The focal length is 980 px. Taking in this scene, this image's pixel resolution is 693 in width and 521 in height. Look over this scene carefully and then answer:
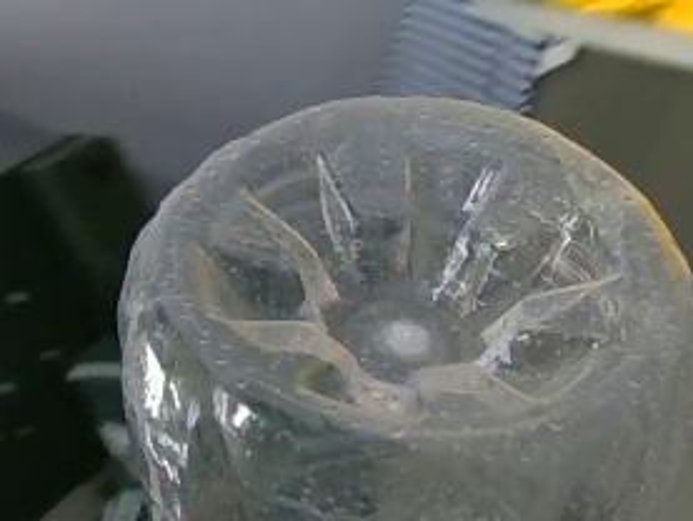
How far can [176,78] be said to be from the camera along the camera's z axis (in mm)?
750

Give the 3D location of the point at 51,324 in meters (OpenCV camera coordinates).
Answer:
(-0.072, 0.016, 0.248)

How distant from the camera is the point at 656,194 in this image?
0.508 m

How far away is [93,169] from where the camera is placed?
0.827 ft

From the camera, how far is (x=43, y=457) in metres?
0.248

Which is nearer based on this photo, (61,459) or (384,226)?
(384,226)

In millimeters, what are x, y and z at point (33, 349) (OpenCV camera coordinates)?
(-76, 22, 246)

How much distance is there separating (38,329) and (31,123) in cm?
50.3

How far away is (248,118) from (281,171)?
667mm

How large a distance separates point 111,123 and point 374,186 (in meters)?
0.645

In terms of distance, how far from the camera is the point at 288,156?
0.124 meters

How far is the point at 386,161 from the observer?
4.86 inches

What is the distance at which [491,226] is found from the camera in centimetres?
12.2

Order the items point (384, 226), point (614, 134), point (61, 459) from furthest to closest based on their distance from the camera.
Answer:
point (614, 134) > point (61, 459) > point (384, 226)

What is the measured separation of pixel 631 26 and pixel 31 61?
17.69 inches

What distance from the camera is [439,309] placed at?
0.405 ft

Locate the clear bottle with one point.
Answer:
(401,437)
